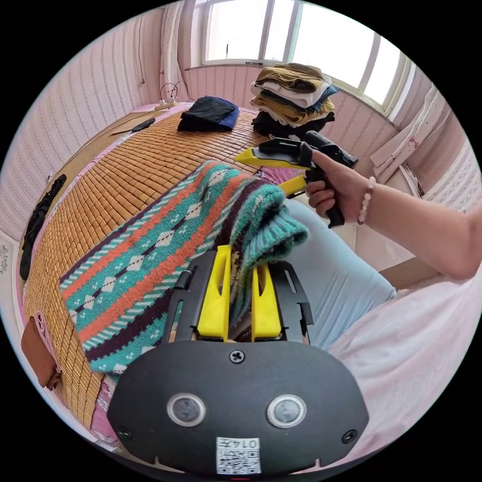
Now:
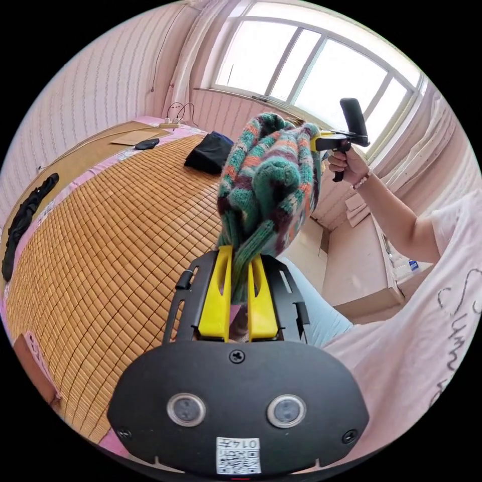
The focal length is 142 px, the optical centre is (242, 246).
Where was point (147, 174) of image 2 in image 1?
[141, 147]
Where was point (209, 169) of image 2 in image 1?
[201, 128]
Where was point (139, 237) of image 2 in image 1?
[127, 199]
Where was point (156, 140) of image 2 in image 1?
[152, 119]
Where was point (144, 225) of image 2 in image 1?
[133, 187]
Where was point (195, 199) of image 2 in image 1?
[185, 154]
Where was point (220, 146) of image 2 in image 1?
[212, 105]
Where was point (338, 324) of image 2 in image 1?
[375, 286]
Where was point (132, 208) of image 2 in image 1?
[124, 176]
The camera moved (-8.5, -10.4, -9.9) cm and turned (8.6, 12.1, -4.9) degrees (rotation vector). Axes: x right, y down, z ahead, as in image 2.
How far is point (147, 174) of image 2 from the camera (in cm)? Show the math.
Match in image 1: (141, 147)
Lens distortion: too large to triangulate
Depth ≈ 51.9 cm
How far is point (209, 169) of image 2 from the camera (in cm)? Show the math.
Match in image 1: (201, 128)
Lens distortion: too large to triangulate
Depth ≈ 62.9 cm
